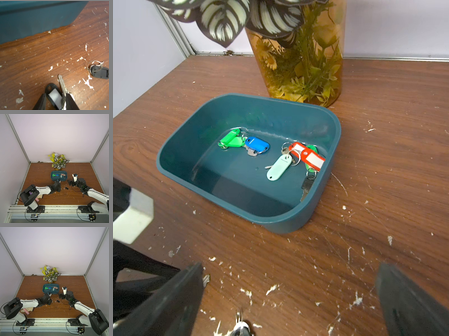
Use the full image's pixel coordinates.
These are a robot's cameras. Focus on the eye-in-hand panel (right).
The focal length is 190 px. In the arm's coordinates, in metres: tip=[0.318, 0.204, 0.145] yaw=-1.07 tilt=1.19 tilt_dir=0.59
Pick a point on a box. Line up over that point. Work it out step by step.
Box: pixel (279, 223)
Spot straight below the gripper: (311, 310)
Gap right in the picture ≈ -0.019 m
Gap up in the picture ≈ 0.059 m
Picture right, in the arm's axes = (cos(yaw), sin(yaw)) = (cos(-1.07), sin(-1.07)) = (0.480, -0.877)
Picture up, in the arm's axes = (-sin(yaw), cos(yaw)) = (0.877, 0.480)
Move = gap right × picture right + gap up × picture up = -0.019 × (0.480, -0.877) + 0.059 × (0.877, 0.480) = (0.043, 0.045) m
New position = tip + move = (0.318, 0.204) + (0.043, 0.045) = (0.361, 0.249) m
Distance to move = √(0.043² + 0.045²) = 0.062 m
Lined up already (within 0.02 m)? 0.062 ≥ 0.02, so no
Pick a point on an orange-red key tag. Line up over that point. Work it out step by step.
Orange-red key tag: pixel (310, 159)
Spot straight below the gripper: (311, 310)
Gap right in the picture ≈ 0.019 m
Gap up in the picture ≈ 0.173 m
Picture right, in the arm's axes = (cos(yaw), sin(yaw)) = (cos(-1.07), sin(-1.07)) = (0.480, -0.877)
Picture up, in the arm's axes = (-sin(yaw), cos(yaw)) = (0.877, 0.480)
Move = gap right × picture right + gap up × picture up = 0.019 × (0.480, -0.877) + 0.173 × (0.877, 0.480) = (0.161, 0.066) m
New position = tip + move = (0.318, 0.204) + (0.161, 0.066) = (0.479, 0.270) m
Distance to move = √(0.161² + 0.066²) = 0.174 m
Lined up already (within 0.02 m)? 0.174 ≥ 0.02, so no
